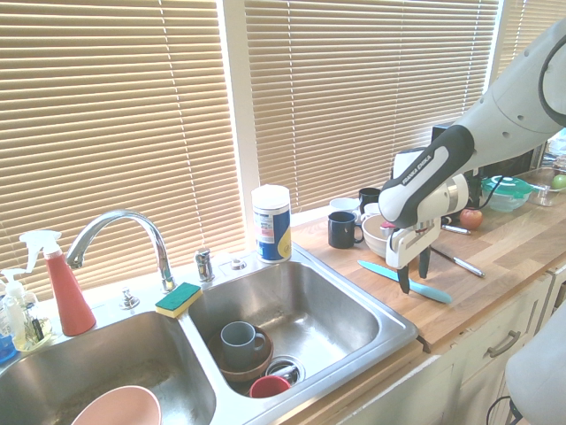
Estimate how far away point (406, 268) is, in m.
0.822
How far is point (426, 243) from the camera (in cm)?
85.7
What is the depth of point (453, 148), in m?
0.526
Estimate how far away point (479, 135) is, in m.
0.504
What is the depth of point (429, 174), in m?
0.577
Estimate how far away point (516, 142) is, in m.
0.485
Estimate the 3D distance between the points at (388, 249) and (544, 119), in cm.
40.7
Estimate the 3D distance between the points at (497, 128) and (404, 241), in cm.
34.5
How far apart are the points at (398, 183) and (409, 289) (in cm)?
32.5
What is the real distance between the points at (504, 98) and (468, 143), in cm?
7.2
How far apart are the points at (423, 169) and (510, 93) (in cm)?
16.6
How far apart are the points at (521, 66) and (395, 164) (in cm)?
34.1
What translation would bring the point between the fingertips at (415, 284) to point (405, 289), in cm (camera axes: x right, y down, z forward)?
-3.7, 0.6, -3.5
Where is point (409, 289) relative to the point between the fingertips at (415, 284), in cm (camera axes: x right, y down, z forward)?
-3.1, 0.2, -4.2
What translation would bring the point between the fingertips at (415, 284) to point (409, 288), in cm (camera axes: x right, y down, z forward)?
-3.1, 0.0, -4.2
